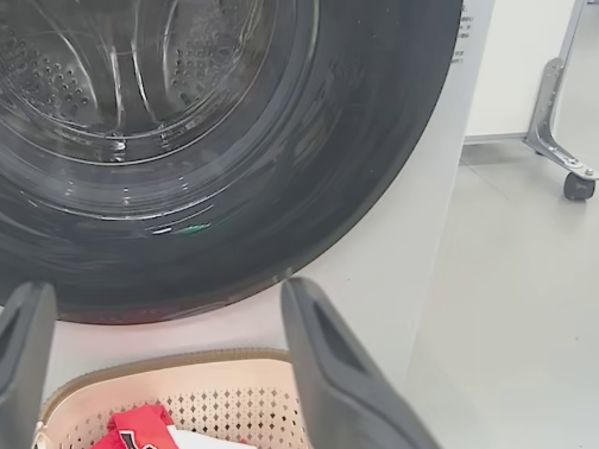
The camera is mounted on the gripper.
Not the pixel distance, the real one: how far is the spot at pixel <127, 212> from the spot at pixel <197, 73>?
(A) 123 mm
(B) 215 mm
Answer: A
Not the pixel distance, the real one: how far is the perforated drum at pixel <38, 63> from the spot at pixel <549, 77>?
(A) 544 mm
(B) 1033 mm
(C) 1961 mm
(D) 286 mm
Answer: B
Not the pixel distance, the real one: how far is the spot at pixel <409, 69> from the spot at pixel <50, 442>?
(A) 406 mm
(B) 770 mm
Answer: A
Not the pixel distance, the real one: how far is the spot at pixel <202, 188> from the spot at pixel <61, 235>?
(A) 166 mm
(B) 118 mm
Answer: B
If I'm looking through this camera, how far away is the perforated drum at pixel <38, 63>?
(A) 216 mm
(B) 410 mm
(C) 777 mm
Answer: B
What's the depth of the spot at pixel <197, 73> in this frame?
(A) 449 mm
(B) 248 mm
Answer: A
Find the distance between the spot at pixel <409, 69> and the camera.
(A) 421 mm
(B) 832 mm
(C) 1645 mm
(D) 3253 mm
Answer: A
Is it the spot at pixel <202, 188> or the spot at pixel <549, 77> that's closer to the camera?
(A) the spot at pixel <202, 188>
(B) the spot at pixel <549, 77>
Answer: A
